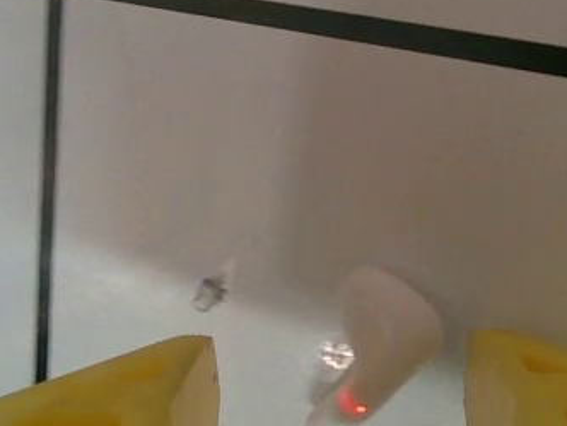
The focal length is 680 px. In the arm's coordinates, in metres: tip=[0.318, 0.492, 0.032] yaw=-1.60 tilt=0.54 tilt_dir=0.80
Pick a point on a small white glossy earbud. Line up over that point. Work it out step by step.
Small white glossy earbud: at (373, 358)
Spot straight below the gripper: (374, 329)
Gap right in the image ~ 0.000 m
Gap up in the image ~ -0.005 m
Image right, in the arm's axes = (cos(yaw), sin(yaw)) = (cos(-1.60), sin(-1.60)) = (-0.029, -1.000)
Image up, in the arm's axes = (-sin(yaw), cos(yaw)) = (1.000, -0.029)
Move = gap right * image right + gap up * image up = 0.000 * (-0.029, -1.000) + (-0.005) * (1.000, -0.029) = (-0.005, 0.000) m
New position = tip + move = (0.318, 0.492) + (-0.005, 0.000) = (0.313, 0.492) m
Length of the move = sqrt((-0.005)**2 + 0.000**2) = 0.005 m
Already lined up (within 0.02 m)? 0.005 < 0.02, so yes
